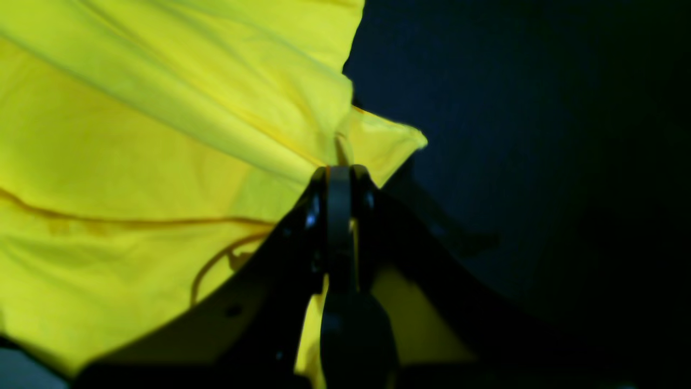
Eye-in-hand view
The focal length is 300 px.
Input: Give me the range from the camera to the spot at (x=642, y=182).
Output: 0.236 m
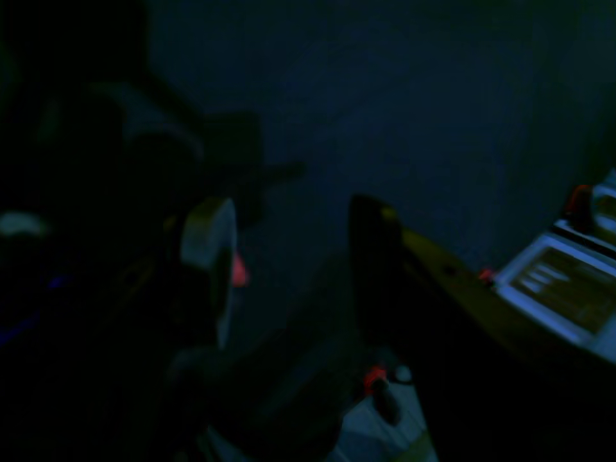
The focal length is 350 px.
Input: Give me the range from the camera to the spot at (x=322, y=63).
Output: 0.184 m
